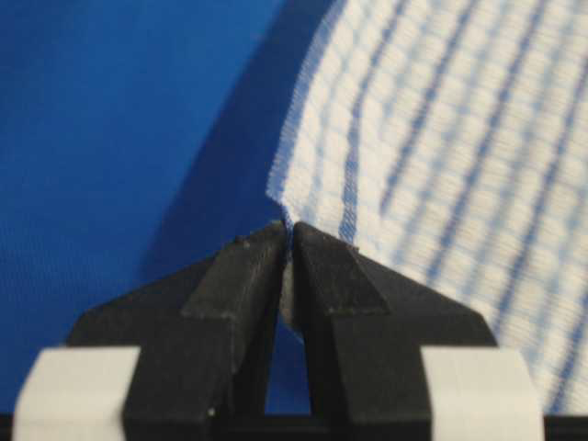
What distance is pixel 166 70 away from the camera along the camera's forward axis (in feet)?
0.77

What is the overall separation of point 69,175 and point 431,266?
137 millimetres

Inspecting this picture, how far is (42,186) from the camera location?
217 millimetres

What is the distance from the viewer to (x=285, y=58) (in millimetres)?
236

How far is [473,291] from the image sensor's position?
20.3 cm

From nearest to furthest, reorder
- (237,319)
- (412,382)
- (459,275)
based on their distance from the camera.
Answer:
1. (412,382)
2. (237,319)
3. (459,275)

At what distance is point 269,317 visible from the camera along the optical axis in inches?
5.33

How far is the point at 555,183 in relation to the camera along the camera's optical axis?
0.22 m

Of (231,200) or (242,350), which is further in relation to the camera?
(231,200)

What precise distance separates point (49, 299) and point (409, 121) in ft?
0.49

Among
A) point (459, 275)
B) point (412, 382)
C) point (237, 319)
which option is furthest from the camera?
point (459, 275)

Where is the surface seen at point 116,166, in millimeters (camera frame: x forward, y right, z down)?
(221, -63, -19)

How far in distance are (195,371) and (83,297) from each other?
144mm

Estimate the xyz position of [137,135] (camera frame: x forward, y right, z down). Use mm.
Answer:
(225, -56, -31)

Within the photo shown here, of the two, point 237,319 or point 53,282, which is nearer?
point 237,319

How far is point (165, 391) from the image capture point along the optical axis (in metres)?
0.07

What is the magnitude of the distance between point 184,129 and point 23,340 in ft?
0.31

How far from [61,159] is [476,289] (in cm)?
16.0

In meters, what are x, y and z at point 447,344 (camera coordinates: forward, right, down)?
(0.078, 0.022, 0.017)

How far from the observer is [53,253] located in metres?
0.21

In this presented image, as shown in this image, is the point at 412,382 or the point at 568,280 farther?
the point at 568,280

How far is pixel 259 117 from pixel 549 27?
127 millimetres

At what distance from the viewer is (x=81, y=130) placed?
225 millimetres
